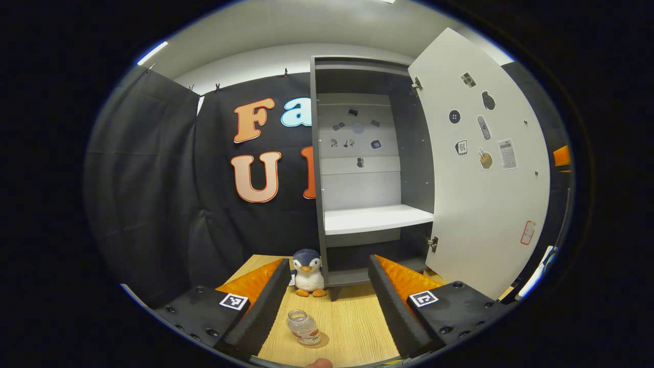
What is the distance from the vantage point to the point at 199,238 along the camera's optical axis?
737mm

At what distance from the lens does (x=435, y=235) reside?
40.0 cm

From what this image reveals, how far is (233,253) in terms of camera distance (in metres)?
0.906

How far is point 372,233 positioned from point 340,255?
187 millimetres

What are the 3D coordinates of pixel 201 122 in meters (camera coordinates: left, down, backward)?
(0.914, -0.530, -0.845)

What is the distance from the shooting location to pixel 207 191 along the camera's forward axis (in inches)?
33.55

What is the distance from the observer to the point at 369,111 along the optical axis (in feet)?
2.261

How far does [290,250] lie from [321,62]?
106.5cm

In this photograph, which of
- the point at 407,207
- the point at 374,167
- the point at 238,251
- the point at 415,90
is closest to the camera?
the point at 415,90

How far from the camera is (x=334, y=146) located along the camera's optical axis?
27.53 inches

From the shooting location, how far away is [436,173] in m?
0.404

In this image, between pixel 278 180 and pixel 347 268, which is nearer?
pixel 347 268

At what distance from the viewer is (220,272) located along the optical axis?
77.7cm

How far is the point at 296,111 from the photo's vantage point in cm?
89.3

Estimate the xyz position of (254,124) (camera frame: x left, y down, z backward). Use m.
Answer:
(0.449, -0.435, -0.887)

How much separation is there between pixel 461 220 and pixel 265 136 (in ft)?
3.310

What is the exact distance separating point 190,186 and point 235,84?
0.907 m

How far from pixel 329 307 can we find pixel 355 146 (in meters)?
0.746

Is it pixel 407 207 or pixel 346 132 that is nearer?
pixel 407 207

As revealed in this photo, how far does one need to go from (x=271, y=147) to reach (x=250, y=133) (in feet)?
0.623

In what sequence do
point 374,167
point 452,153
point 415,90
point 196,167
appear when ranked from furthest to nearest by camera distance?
1. point 196,167
2. point 374,167
3. point 415,90
4. point 452,153

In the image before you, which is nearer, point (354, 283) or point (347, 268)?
point (354, 283)

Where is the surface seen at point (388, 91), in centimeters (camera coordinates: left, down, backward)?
(-29.4, -51.0, -60.9)
